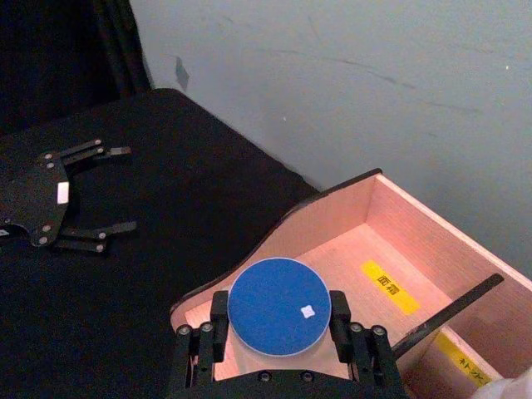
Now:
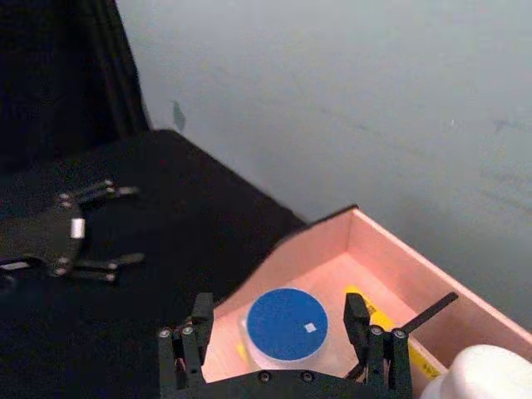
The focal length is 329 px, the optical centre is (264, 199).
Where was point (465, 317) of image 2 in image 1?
[510, 302]
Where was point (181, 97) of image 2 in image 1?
[183, 52]
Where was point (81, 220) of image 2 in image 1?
[67, 184]
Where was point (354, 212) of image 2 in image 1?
[377, 178]
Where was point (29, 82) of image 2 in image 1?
[18, 34]
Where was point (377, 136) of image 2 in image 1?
[407, 89]
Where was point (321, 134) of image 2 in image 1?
[339, 88]
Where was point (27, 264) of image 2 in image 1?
[6, 232]
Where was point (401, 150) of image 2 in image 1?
[435, 105]
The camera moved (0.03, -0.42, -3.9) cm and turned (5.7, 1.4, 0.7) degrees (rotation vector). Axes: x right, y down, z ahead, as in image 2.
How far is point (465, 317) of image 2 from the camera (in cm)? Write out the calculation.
In image 1: (510, 302)
Lens distortion: small
Corrected for the turn = (510, 302) rotated by (-5.7, -1.4, -0.7) degrees = (508, 334)
Shift in x = 508 - 465 = 43 px
Pixels from centre = 508 - 264 = 244 px
Depth = (focal length × move right - pixels from centre × move ahead) / shift = (329 × 0.03 - 244 × (-3.9)) / 43 = (9.87 - (-951.6)) / 43 = 961.47 / 43 = 22.4 cm
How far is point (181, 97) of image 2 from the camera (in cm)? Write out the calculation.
In image 1: (183, 52)
Lens distortion: small
Corrected for the turn = (183, 52) rotated by (-5.7, -1.4, -0.7) degrees = (176, 90)
Shift in y = 90 - 97 = -7 px, too small to triangulate
Depth by eye ≈ 68.0 cm
